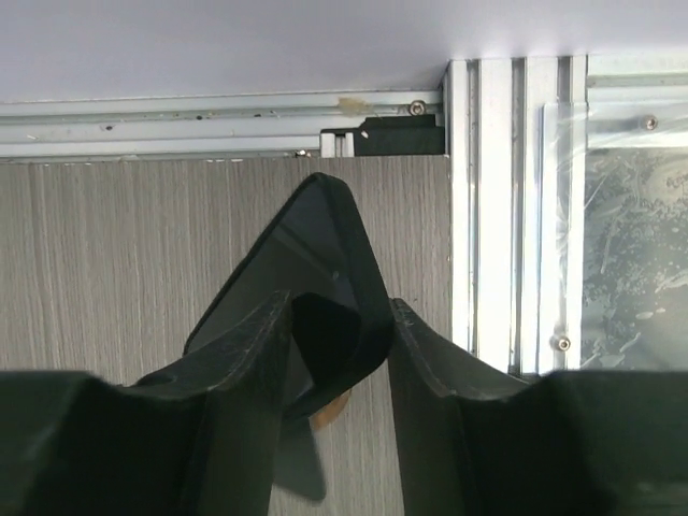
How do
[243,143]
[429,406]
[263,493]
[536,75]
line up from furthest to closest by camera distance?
1. [243,143]
2. [536,75]
3. [263,493]
4. [429,406]

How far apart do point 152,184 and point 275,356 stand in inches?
9.27

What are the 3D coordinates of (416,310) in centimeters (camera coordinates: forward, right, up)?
(29.2, 4.9, -3.6)

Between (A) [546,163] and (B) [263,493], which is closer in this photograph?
(B) [263,493]

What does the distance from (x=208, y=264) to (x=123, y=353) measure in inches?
3.62

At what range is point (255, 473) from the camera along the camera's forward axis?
3.42 inches

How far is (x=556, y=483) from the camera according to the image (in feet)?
0.121

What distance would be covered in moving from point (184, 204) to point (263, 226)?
0.059m

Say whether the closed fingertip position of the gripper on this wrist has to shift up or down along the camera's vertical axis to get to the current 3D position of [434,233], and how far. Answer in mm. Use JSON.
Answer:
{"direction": "up", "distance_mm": 34}

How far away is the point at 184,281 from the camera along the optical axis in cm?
30.0

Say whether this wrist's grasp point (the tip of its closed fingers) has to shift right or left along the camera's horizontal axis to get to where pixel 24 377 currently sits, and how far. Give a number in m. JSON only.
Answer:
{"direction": "left", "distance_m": 0.023}

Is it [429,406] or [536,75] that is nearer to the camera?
[429,406]

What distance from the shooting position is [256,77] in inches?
11.90

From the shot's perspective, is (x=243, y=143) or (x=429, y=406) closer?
(x=429, y=406)

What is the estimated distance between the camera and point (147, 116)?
33.3 cm

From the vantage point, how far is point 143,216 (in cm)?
29.9

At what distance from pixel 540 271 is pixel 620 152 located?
9.4 cm

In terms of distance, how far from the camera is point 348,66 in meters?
0.286

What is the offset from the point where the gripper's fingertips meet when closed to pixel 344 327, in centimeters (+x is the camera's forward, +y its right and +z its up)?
(-2.1, 0.2, -0.3)

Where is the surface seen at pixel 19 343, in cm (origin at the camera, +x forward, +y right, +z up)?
(30.9, -24.2, -6.4)

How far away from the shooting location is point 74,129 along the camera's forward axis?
0.331 m

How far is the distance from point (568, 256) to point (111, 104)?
0.361 m

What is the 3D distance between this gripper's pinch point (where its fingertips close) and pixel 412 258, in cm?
15.0

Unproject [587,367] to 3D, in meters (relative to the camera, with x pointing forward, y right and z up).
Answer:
(0.285, 0.165, -0.075)

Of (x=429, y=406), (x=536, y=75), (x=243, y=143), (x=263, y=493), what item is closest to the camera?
(x=429, y=406)

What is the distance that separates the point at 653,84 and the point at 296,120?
248 millimetres

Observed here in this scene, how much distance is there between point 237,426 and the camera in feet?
0.237
